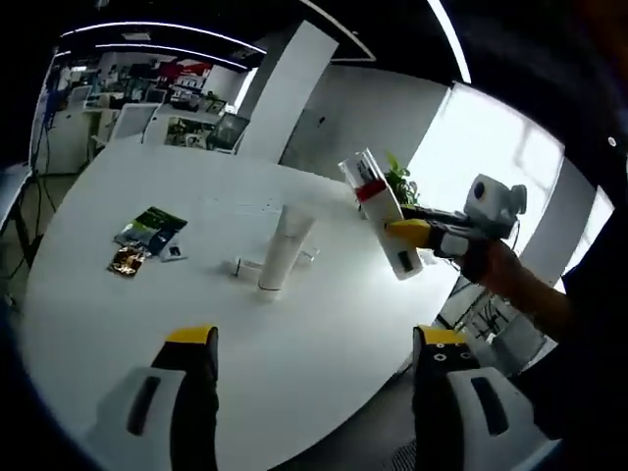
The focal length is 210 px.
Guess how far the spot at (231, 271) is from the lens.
37.2 cm
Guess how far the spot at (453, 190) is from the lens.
204.0 cm
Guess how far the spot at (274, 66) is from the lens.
205.6 cm
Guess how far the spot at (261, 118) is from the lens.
245.6 cm
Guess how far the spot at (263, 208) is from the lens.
65.2 cm
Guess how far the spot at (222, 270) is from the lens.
36.3 cm
